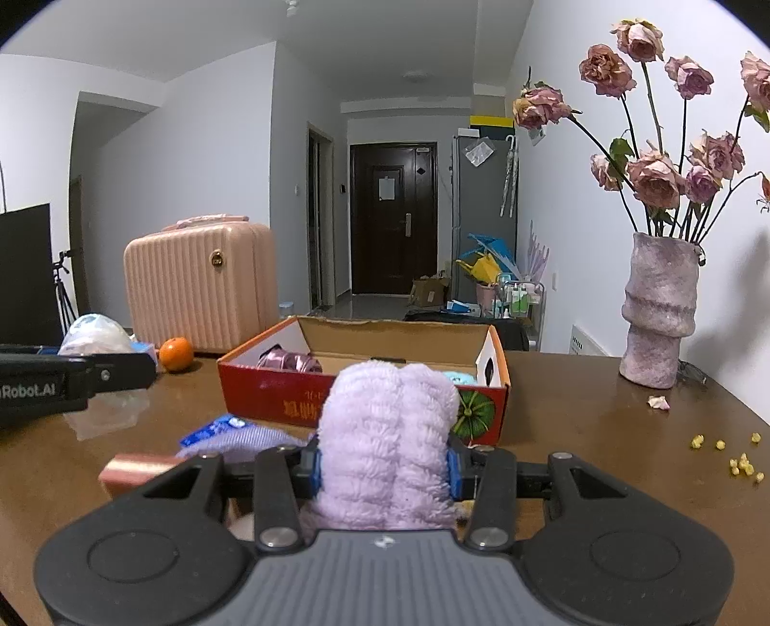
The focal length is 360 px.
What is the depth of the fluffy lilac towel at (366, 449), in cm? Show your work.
Physical span ≈ 3.9 cm
Edges: (319, 448), (446, 452)
Apparent span = √((446 - 319)² + (452 - 448)²) = 127 px
Depth = focal length × physical span / apparent span = 360 × 3.9 / 127 = 11.1 cm
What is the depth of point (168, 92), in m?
2.320
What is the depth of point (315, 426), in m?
0.386
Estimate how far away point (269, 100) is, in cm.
228.6
